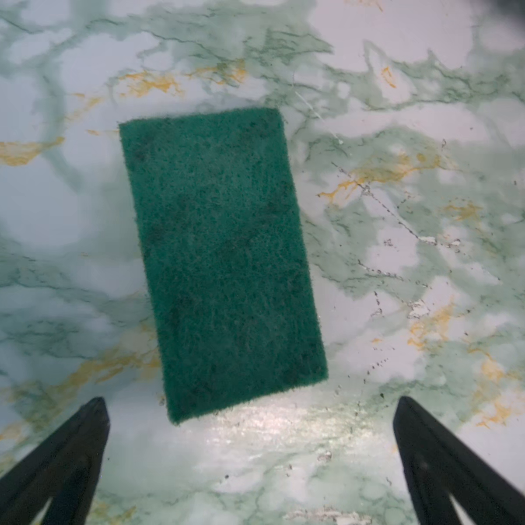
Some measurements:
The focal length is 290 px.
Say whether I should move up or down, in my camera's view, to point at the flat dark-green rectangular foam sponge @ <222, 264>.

up

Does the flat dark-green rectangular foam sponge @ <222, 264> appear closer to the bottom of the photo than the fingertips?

no

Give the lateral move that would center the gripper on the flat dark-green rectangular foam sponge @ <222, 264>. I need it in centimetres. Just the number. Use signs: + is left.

1.1

